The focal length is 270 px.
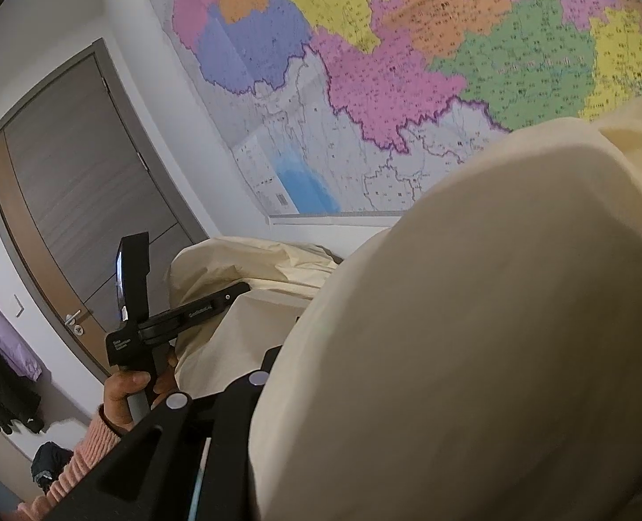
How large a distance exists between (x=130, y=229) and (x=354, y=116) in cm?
125.2

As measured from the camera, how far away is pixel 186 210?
3.869 ft

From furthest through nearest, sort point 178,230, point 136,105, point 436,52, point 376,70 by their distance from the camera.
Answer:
point 178,230
point 136,105
point 376,70
point 436,52

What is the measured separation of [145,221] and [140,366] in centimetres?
112.8

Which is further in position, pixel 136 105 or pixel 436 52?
pixel 136 105

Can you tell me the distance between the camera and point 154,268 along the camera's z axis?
116.3cm

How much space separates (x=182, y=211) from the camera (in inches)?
46.54

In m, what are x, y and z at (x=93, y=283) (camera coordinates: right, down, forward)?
(-1.110, 0.110, 0.987)

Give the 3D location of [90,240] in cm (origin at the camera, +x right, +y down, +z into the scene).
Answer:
(-110.2, -9.6, 96.4)

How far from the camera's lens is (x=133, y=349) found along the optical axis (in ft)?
0.755

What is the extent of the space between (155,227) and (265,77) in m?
1.127

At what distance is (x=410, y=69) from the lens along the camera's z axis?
16.3 centimetres

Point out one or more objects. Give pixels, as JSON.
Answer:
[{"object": "grey-brown door", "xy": [69, 186]}, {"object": "garment", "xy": [476, 350]}]

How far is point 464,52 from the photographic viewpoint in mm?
123

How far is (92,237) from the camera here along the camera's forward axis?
965 millimetres

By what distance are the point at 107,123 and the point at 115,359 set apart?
1323 mm

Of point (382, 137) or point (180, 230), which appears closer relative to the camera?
point (382, 137)

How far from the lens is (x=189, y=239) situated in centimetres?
122.5
